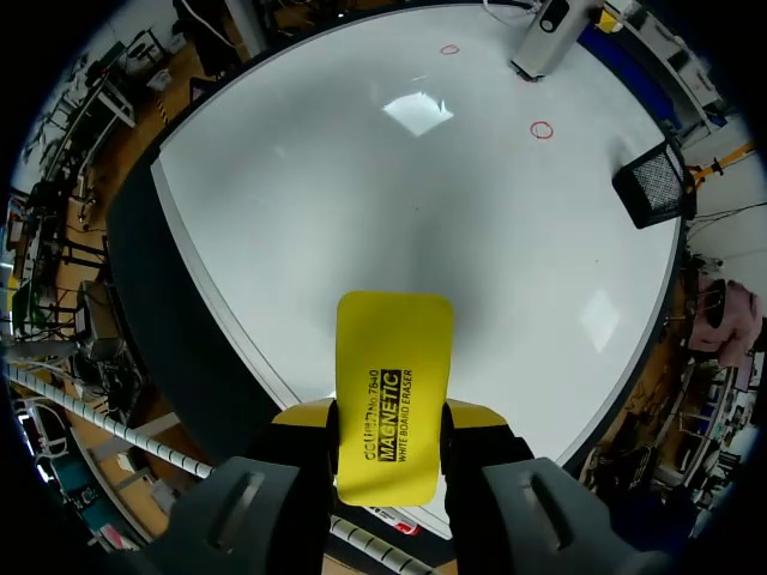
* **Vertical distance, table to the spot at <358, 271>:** 0.0in
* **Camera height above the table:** 6.9in
